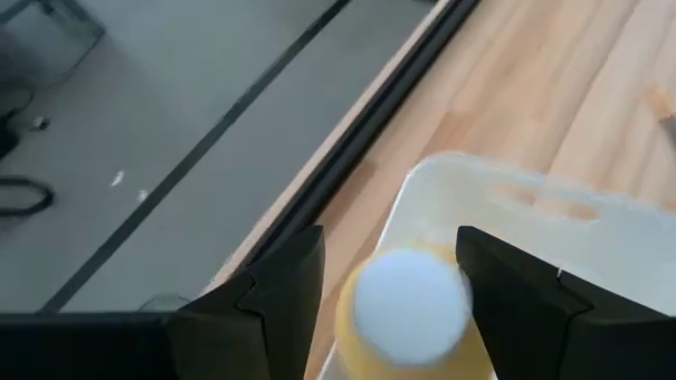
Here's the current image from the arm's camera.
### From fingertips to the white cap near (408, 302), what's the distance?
I estimate 25 millimeters.

